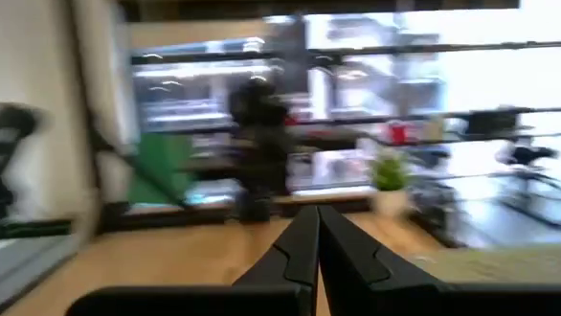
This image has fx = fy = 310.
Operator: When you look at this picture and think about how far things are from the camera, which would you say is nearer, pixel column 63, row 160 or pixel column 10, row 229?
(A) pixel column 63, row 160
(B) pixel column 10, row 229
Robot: B
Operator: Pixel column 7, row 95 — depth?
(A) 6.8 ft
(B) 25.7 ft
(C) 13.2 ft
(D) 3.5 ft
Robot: A
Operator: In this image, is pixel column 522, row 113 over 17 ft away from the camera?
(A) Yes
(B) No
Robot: B
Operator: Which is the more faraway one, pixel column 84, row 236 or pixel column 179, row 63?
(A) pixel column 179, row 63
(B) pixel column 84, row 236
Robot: A
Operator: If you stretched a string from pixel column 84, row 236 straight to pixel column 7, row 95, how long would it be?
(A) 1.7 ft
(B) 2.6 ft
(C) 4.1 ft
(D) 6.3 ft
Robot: D
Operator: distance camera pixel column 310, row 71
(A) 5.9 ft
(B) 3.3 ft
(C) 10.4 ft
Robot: C
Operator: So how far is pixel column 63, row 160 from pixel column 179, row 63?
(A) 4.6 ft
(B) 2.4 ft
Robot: A
